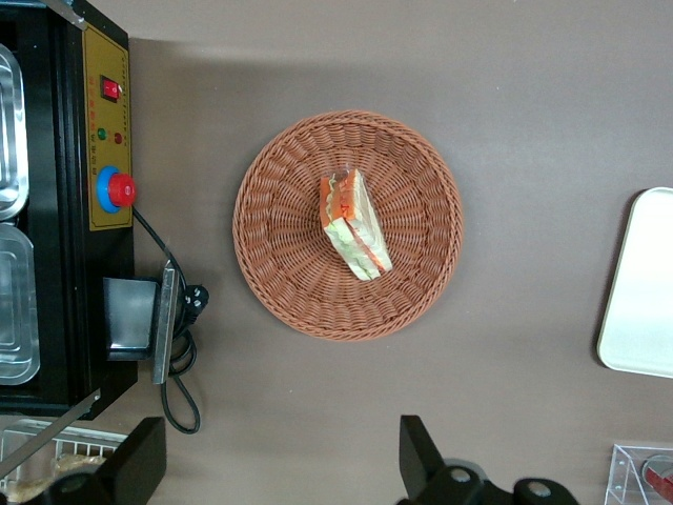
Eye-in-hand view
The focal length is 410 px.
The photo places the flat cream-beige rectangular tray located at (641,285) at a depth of 23 in.
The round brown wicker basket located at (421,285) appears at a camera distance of 21 in.
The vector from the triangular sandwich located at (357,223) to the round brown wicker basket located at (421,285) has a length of 6 in.
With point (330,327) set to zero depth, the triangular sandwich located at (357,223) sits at -4 in.
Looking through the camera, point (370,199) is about 21 in away.
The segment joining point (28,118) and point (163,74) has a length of 7 in.
